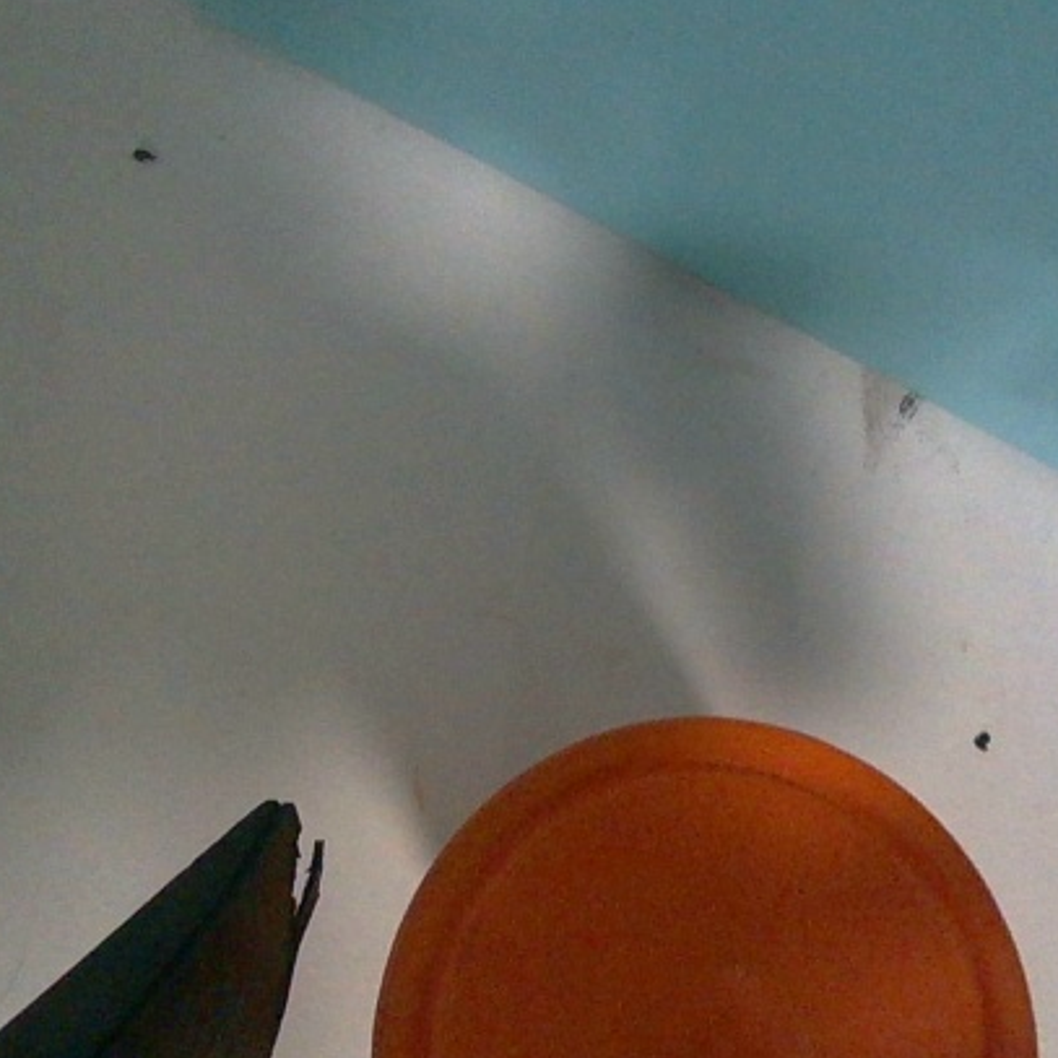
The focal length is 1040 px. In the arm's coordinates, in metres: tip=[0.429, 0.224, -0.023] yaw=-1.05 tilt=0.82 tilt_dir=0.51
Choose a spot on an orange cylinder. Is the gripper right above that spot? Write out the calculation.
Orange cylinder: pixel (708, 973)
Going straight down, the gripper lands at: (672, 811)
Error right in the image ≈ 0.000 m
Error up in the image ≈ -0.014 m
Image right, in the arm's axes = (cos(yaw), sin(yaw)) = (cos(-1.05), sin(-1.05)) = (0.498, -0.867)
Image up, in the arm's axes = (-sin(yaw), cos(yaw)) = (0.867, 0.498)
Move = error right * image right + error up * image up = 0.000 * (0.498, -0.867) + (-0.014) * (0.867, 0.498) = (-0.012, -0.007) m
Target = tip + move = (0.429, 0.224) + (-0.012, -0.007) = (0.417, 0.217) m
Length of the move = sqrt((-0.012)^2 + (-0.007)^2) = 0.014 m
Lined up (within 0.02 m)? 0.014 < 0.02, so yes
